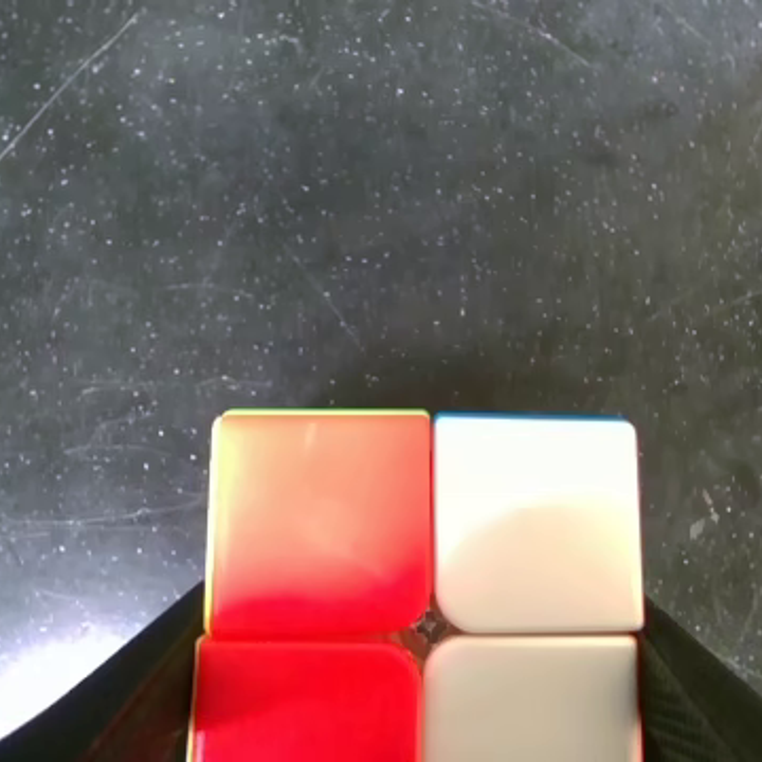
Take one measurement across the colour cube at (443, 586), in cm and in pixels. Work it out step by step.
Real size ≈ 5.5 cm
Endpoints: (208, 586), (640, 586)
Apparent size = 640 − 208 = 432 px
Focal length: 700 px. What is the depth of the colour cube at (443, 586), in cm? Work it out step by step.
Depth = focal length × real size / apparent size = 700 × 5.5 / 432 = 8.9 cm
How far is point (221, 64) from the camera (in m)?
0.142
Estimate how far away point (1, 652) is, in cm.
11.8
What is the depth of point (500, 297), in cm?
14.0
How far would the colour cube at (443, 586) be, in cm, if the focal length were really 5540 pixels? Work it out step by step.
Depth = focal length × real size / apparent size = 5540 × 5.5 / 432 = 70.5 cm
